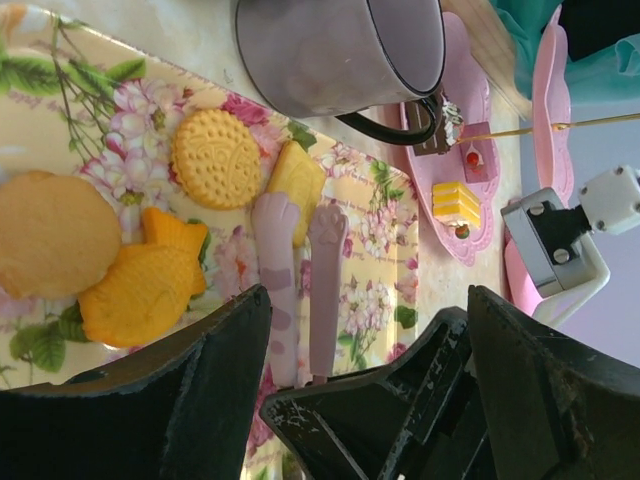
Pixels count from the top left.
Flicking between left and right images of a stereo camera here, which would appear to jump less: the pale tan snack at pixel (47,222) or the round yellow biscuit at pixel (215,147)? the round yellow biscuit
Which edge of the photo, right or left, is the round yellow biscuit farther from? right
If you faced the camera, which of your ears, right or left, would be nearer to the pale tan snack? right
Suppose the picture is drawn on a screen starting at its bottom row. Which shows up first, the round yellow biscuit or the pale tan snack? the pale tan snack
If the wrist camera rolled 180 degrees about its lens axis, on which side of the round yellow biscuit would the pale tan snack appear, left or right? right
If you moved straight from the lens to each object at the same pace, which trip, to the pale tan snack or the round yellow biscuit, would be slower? the round yellow biscuit
